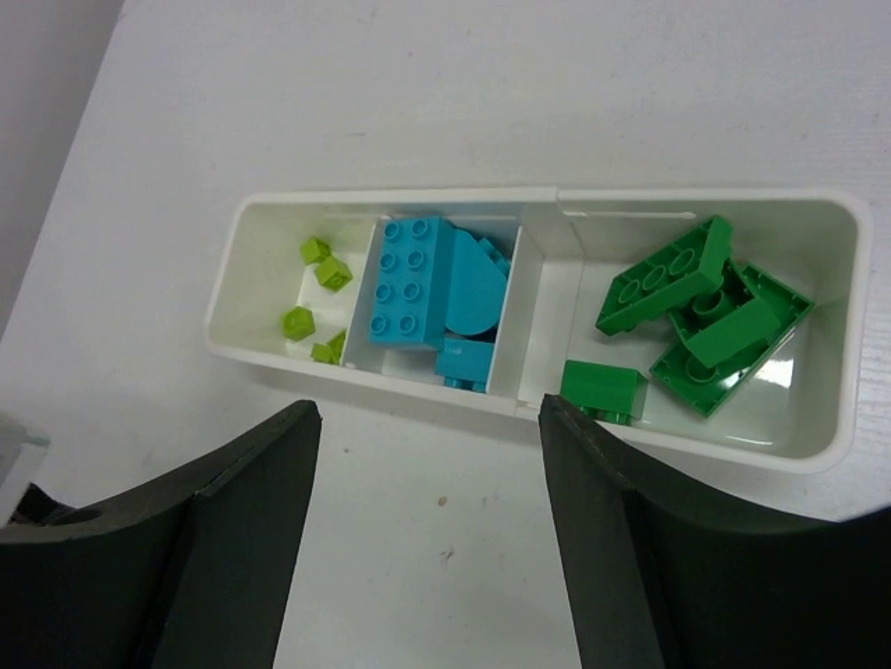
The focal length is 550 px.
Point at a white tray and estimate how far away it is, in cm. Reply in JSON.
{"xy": [571, 240], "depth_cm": 26.7}
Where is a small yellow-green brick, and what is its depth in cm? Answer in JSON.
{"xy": [332, 272], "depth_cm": 33.8}
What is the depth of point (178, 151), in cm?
48.1
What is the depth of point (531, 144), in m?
0.32
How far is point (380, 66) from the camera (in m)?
0.39
